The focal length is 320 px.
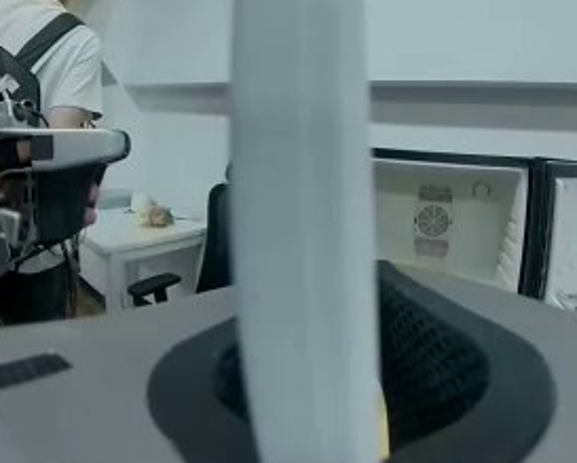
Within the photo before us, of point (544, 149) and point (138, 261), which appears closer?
point (544, 149)

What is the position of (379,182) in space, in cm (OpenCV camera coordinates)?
(24.2, -12.4, 83.9)

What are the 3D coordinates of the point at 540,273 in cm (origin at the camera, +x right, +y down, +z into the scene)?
(44.8, 11.2, 50.0)

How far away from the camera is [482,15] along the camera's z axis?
2.558 feet

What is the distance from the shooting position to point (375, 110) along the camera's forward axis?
3.828 ft

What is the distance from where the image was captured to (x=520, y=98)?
0.87 meters

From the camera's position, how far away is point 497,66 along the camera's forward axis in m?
0.81

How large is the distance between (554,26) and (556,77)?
0.19 meters

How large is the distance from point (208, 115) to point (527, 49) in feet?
5.02

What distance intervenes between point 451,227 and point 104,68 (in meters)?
2.09

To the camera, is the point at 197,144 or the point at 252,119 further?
the point at 197,144

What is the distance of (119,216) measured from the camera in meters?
1.61

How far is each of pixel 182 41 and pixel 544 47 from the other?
1.73 m

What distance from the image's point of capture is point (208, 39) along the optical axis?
1.44 meters

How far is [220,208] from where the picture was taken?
4.885ft

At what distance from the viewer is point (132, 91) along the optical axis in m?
1.91

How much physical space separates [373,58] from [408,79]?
0.17m

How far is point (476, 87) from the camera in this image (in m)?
0.90

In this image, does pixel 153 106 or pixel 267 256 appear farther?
pixel 153 106

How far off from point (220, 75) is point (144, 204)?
73.0cm

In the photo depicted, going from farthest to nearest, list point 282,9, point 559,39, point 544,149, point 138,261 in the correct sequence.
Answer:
point 138,261 → point 544,149 → point 559,39 → point 282,9

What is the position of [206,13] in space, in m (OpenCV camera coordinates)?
(-0.490, -1.083, 1.422)

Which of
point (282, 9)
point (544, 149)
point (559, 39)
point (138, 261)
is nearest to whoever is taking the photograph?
point (282, 9)
